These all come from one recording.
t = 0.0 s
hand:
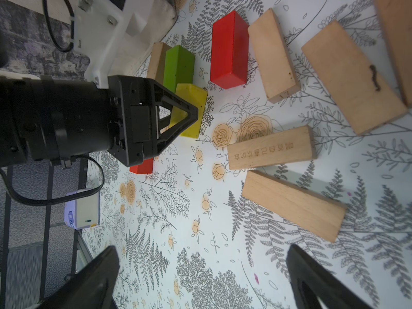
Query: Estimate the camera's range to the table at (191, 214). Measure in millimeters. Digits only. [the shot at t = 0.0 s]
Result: 235
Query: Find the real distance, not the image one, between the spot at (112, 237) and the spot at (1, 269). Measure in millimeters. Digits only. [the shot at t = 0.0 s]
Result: 427
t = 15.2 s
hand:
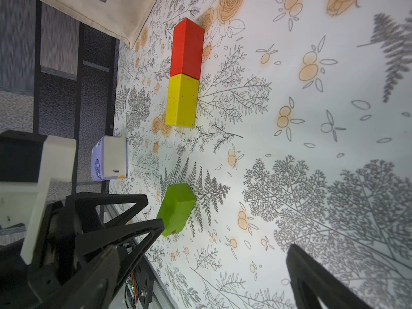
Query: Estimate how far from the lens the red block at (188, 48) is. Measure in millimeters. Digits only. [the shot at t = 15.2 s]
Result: 211
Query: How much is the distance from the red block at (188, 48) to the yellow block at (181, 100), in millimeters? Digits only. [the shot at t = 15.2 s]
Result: 59
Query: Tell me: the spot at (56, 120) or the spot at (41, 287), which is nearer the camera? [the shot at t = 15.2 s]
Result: spot at (41, 287)
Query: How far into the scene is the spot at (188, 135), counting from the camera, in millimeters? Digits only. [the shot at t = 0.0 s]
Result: 230
